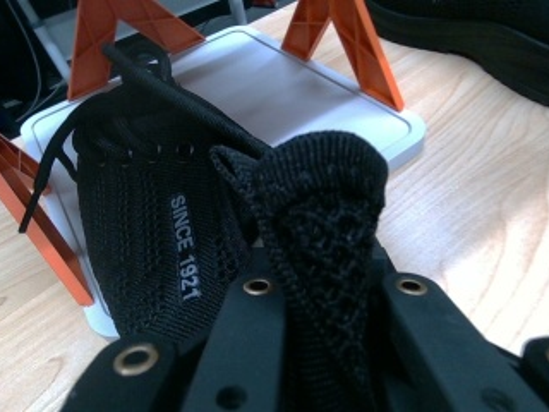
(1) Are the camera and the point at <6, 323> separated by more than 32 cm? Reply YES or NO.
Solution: NO.
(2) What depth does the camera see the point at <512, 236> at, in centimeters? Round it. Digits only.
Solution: 20
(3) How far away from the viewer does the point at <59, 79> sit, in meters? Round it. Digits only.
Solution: 1.67
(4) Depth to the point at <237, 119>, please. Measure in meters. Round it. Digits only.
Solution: 0.29
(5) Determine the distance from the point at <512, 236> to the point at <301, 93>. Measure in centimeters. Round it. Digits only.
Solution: 18
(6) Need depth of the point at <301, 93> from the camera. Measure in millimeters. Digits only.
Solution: 300
